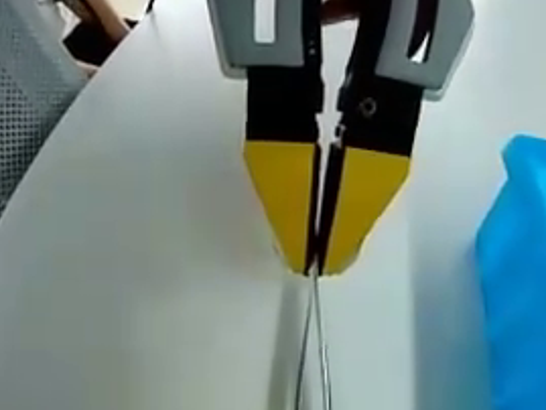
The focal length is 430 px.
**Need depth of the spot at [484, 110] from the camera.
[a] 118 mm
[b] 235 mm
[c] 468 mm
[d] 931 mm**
b

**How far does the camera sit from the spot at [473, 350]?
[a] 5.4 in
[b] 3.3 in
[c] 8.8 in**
a

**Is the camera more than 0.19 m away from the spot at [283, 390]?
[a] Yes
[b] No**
b

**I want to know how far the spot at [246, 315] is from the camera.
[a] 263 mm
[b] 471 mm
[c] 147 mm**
c

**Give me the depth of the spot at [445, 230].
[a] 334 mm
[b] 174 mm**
b

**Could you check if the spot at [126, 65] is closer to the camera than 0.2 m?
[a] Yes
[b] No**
b

